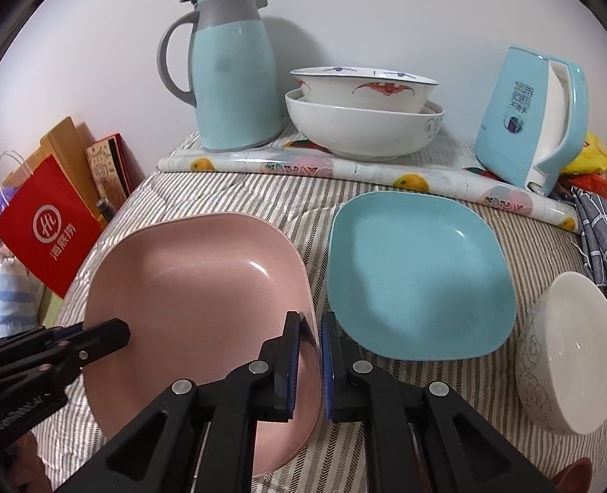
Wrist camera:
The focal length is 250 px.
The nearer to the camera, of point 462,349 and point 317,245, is point 462,349.
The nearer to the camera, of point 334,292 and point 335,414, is point 335,414.
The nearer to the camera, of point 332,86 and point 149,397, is point 149,397.
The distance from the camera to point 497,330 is 5 inches.
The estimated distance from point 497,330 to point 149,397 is 9 inches.
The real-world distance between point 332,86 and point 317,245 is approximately 6 inches.
